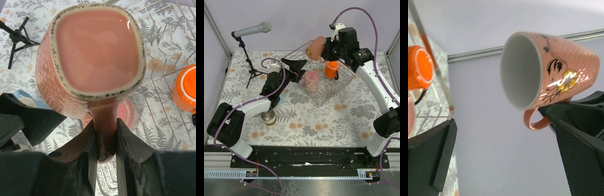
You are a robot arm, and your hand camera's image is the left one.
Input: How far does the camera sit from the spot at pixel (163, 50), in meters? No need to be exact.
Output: approximately 0.45m
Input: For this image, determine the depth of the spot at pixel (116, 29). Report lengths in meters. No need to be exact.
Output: approximately 0.09m
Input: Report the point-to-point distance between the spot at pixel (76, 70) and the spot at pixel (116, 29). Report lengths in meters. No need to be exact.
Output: approximately 0.03m
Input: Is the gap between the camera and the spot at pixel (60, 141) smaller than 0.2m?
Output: nope
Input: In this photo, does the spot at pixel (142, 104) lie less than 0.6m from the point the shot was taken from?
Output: yep
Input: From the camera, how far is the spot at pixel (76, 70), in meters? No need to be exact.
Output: approximately 0.09m
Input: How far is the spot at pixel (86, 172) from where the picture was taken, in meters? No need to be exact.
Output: approximately 0.07m
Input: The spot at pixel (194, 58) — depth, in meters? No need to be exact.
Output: approximately 0.43m
